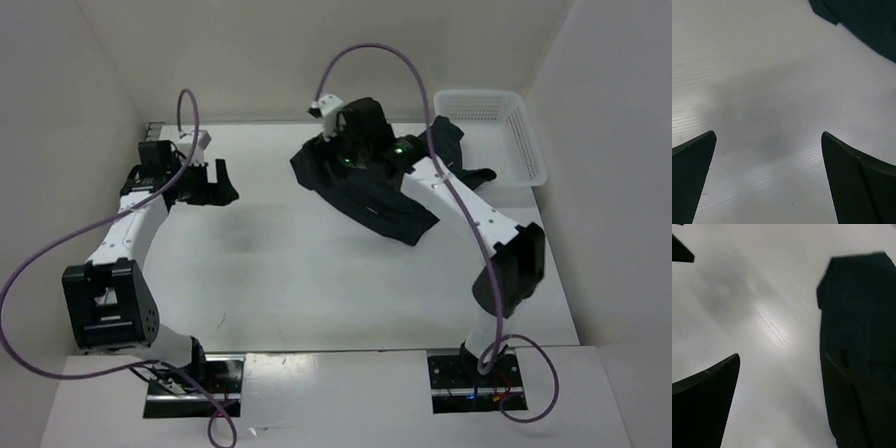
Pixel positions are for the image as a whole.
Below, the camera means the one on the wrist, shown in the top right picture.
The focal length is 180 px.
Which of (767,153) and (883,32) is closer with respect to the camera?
(767,153)

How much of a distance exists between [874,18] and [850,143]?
0.762 ft

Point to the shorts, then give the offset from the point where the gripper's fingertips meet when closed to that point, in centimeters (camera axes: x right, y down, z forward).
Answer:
(877, 28), offset (18.6, -17.1, 19.3)

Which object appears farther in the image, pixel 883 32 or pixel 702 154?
pixel 883 32

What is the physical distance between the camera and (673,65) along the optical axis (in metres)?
0.247

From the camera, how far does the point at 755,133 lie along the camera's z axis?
28.7 centimetres

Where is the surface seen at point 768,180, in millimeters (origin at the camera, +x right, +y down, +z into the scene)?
(-27, 111, 295)

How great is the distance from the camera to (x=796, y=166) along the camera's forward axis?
1.018 feet

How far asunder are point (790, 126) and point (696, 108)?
148 millimetres

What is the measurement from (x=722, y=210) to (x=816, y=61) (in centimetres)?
28.4

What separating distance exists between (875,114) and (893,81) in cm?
7.9

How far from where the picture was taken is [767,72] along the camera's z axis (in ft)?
0.954

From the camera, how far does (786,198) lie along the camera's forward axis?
1.005 feet

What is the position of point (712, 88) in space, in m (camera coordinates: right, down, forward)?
(-0.106, -0.034, 0.265)

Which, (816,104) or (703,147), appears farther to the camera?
(816,104)

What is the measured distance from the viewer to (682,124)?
25.2 centimetres

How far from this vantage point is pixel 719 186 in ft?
0.886

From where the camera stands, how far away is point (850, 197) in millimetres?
92
